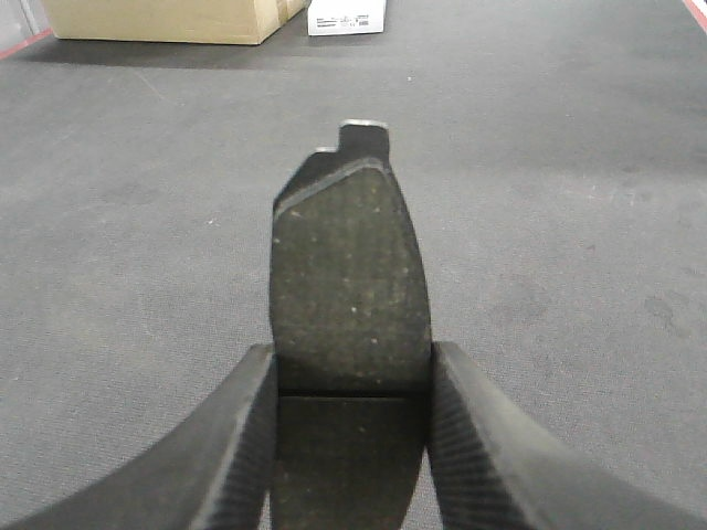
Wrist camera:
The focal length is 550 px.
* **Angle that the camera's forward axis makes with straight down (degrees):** 50°
